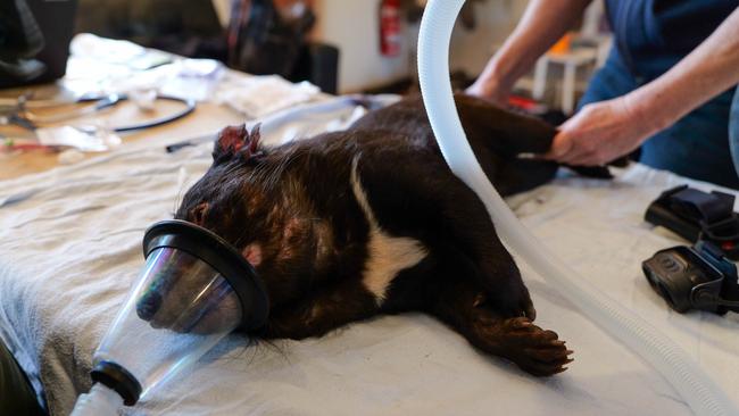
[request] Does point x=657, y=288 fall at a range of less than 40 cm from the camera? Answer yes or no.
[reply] no
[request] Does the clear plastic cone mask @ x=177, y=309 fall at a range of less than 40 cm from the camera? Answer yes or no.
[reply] no
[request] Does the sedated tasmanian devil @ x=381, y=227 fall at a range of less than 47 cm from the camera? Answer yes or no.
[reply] no
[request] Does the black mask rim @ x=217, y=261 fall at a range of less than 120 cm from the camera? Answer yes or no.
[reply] yes
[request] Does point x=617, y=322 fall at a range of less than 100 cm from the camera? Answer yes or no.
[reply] yes
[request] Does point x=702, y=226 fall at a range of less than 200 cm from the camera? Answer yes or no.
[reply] yes
